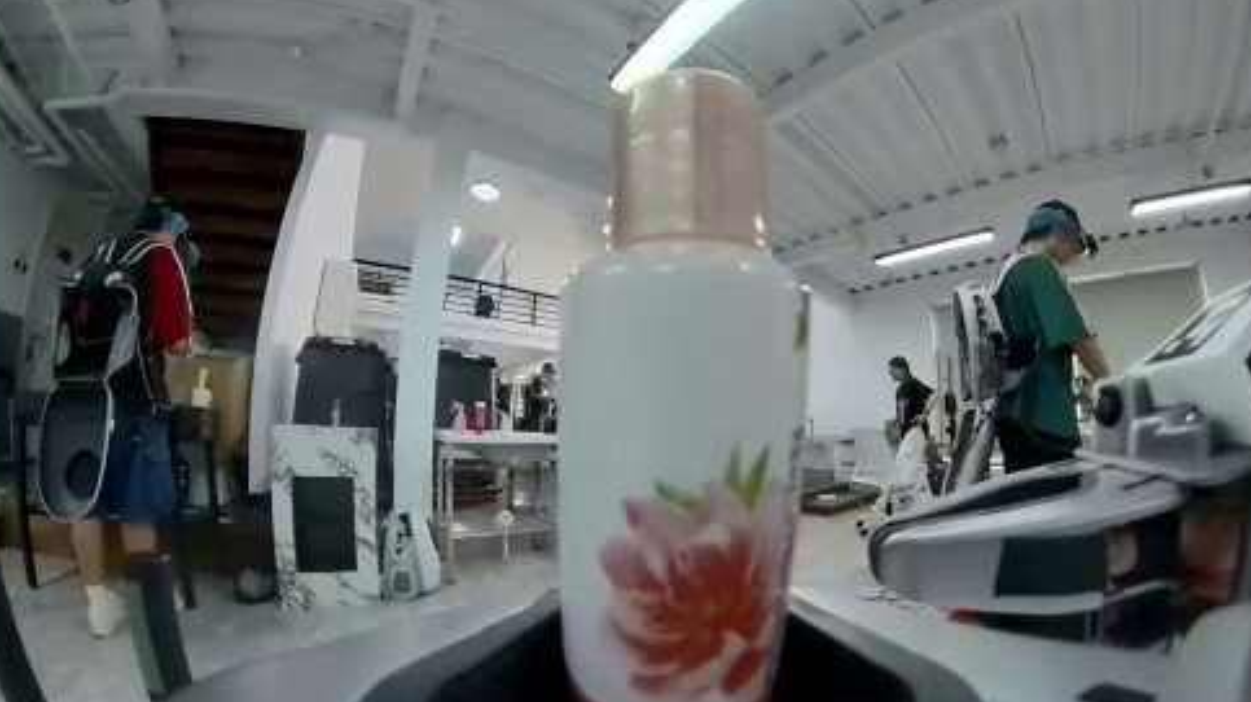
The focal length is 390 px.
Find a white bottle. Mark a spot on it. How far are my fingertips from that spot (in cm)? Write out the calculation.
Where the fingertips would meet: pixel (694, 581), depth: about 11.0 cm
White bottle: pixel (677, 540), depth: about 5.9 cm
Ahead = object depth - fingertip depth = 5.9 - 11.0 = -5.1 cm
Right of the fingertips: about -0.6 cm
Down from the fingertips: about -3.2 cm
Distance = sqrt(ahead^2 + right^2 + down^2) = sqrt((-5.1)^2 + (-0.6)^2 + (-3.2)^2) = 6.1 cm
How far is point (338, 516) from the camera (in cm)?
140.6
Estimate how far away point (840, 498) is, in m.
4.132
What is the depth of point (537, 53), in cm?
175.4
